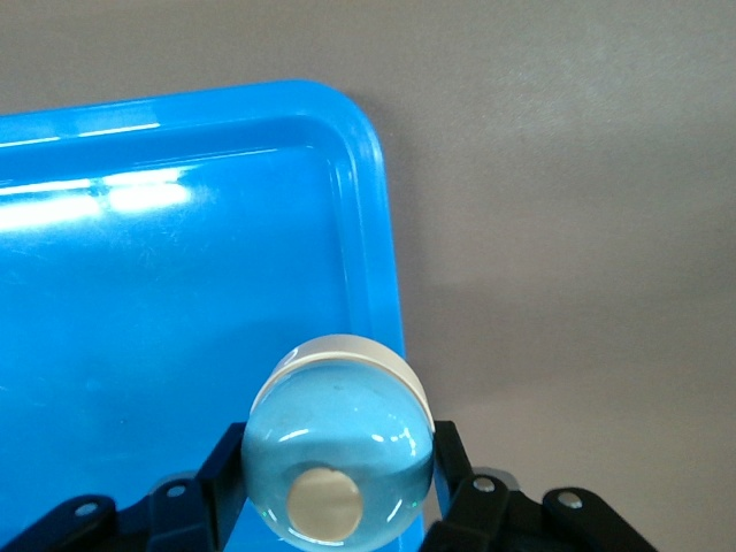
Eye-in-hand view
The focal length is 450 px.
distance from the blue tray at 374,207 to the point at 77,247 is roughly 151 mm
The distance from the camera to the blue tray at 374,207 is 190 mm.
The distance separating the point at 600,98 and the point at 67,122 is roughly 234 mm.
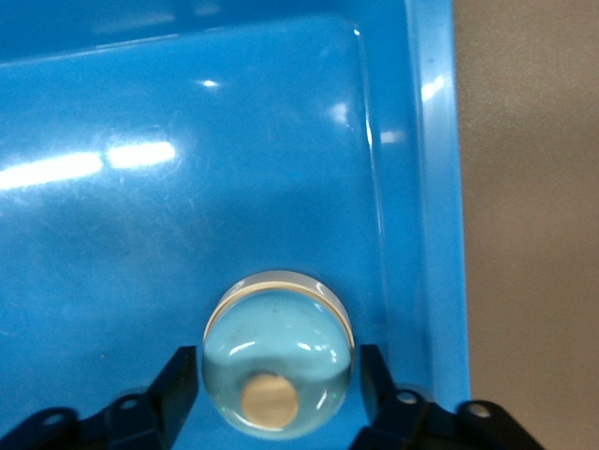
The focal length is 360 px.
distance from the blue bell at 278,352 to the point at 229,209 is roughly 61 mm
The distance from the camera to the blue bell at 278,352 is 129 mm.
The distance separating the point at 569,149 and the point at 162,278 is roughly 180 mm.
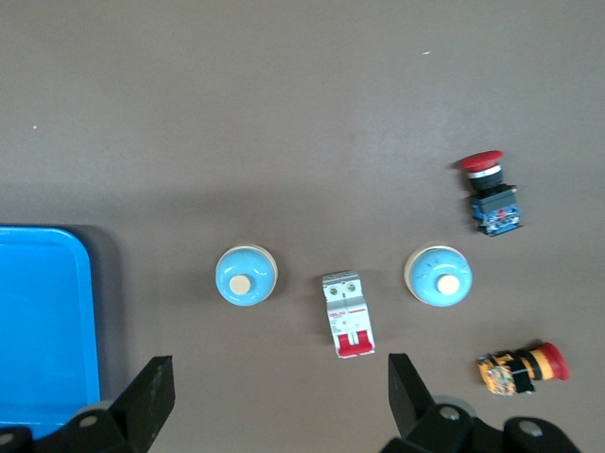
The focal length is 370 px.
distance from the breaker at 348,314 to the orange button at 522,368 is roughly 199 mm
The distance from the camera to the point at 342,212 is 381 mm.
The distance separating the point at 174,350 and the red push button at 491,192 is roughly 374 mm.
